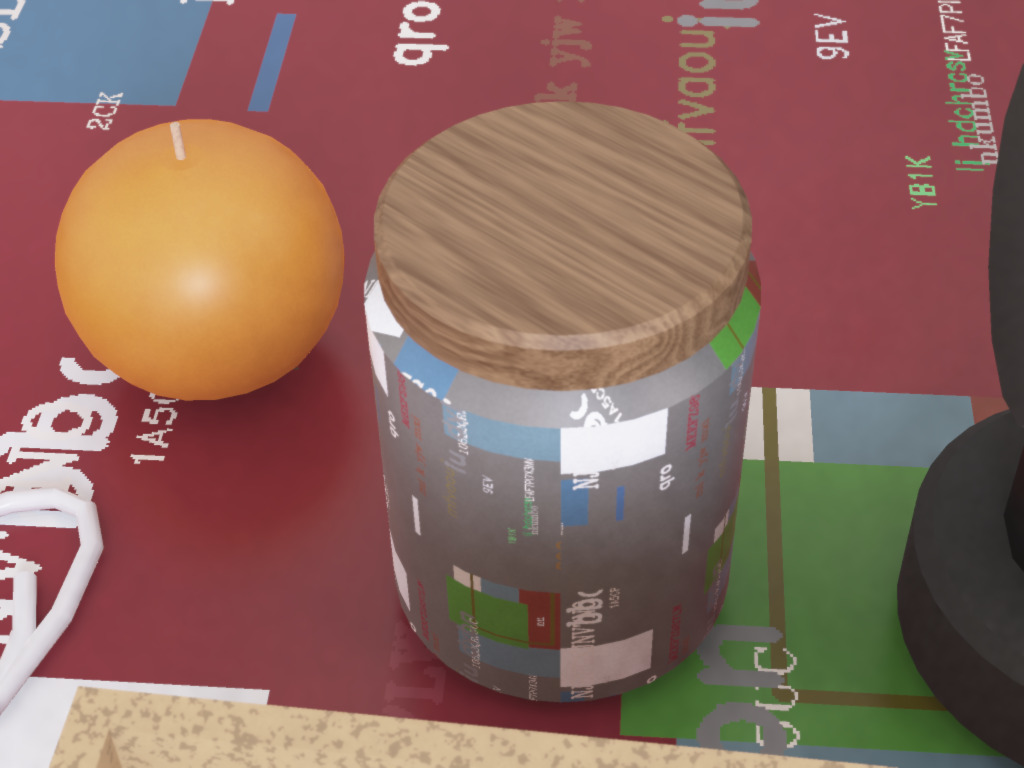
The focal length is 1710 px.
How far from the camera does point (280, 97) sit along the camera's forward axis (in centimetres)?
57.6

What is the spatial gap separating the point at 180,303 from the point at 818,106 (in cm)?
24.1

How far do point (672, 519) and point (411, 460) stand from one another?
57 mm

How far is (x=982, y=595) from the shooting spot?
0.383 meters

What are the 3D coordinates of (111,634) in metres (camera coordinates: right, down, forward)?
(-0.099, 0.062, 0.423)

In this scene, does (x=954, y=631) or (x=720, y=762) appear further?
(x=954, y=631)

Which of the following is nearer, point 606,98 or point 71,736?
point 71,736

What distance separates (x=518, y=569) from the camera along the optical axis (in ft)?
1.201

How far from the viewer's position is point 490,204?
0.349 metres

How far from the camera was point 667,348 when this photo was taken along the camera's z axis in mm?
329

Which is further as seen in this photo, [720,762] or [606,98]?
[606,98]

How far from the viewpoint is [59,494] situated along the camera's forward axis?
17.64 inches

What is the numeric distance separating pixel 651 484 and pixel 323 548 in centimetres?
12.1

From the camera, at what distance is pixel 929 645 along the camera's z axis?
0.397m

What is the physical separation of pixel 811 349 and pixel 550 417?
175 mm

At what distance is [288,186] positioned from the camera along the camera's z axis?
445 mm

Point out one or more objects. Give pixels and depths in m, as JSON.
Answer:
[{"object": "jar", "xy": [562, 393], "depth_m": 0.332}]

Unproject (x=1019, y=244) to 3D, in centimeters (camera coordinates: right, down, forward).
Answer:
(10.1, -2.8, 34.1)
